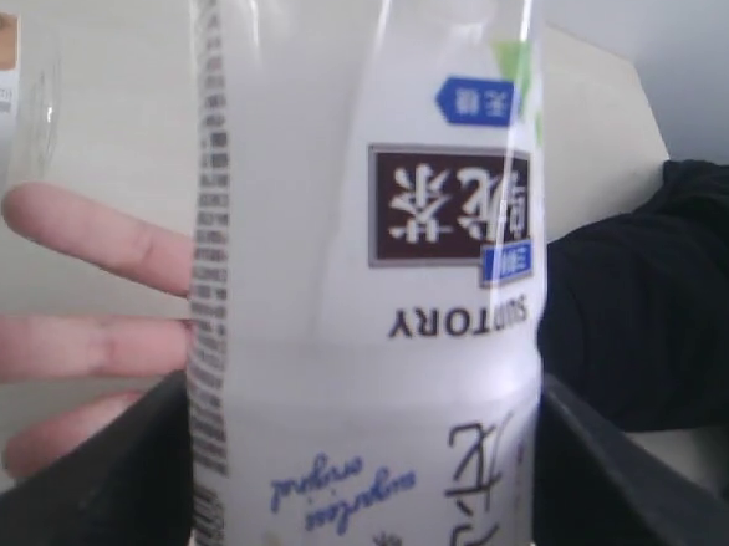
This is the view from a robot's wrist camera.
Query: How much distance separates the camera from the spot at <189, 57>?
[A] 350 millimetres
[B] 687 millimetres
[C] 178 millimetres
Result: A
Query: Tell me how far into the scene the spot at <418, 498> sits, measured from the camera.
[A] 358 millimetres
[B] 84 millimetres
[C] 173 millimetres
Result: B
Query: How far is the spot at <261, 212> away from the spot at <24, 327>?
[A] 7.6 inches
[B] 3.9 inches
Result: B
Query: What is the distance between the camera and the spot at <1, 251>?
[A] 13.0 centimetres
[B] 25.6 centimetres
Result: B
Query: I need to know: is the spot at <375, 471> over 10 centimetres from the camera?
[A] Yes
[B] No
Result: B
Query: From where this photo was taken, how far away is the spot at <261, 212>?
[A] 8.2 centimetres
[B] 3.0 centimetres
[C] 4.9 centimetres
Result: A
